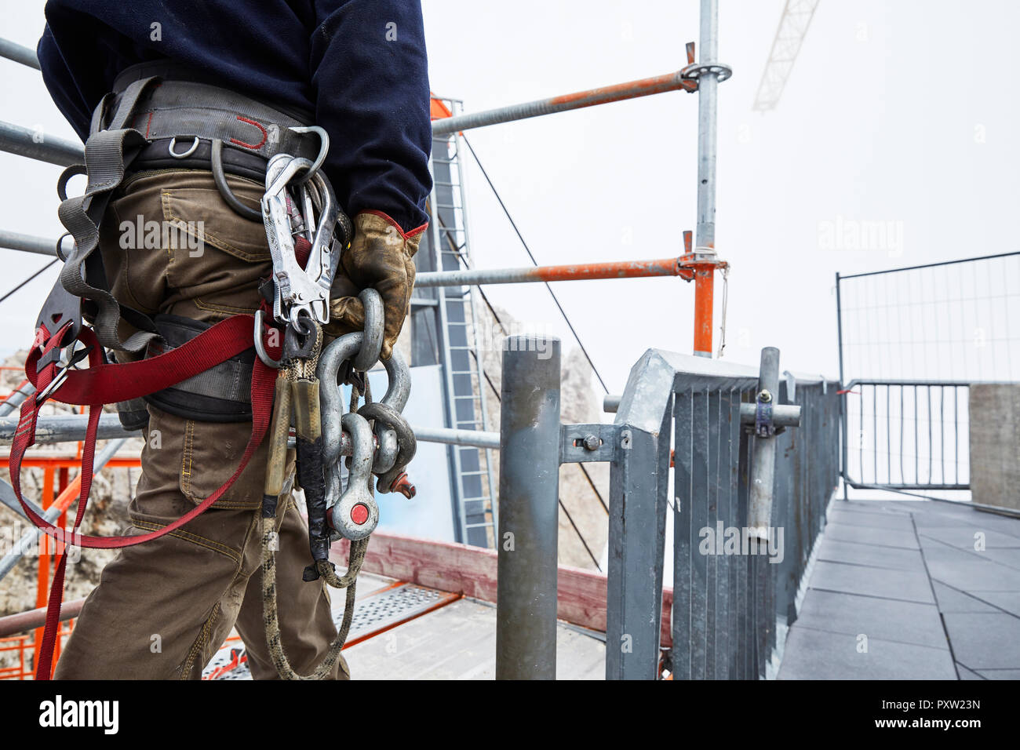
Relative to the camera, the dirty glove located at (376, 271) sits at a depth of ninety-seven centimetres.
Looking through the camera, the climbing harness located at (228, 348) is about ninety centimetres away.
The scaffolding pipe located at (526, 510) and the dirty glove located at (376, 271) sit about forty-two centimetres from each other.
